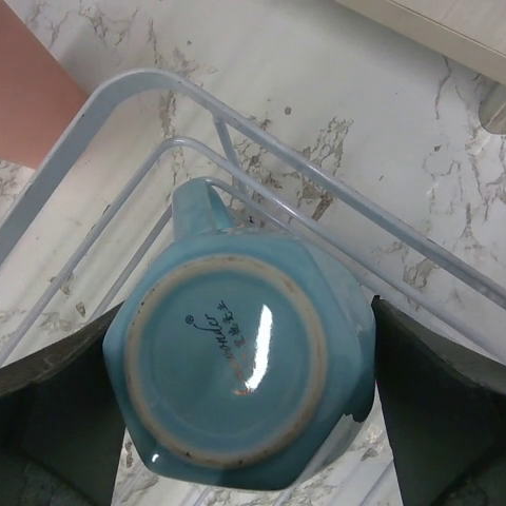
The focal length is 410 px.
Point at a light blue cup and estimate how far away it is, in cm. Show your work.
Pixel: (236, 363)
Edge pixels: (184, 481), (302, 241)
Size in pixels = √((302 - 184)² + (481 - 241)²) = 267 px
Real size ≈ 6.1 cm
Distance from the camera = focal length × real size / size in pixels = 410 × 6.1 / 267 = 9.4 cm
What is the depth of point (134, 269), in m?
0.241
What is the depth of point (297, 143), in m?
0.233
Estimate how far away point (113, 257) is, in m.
0.244
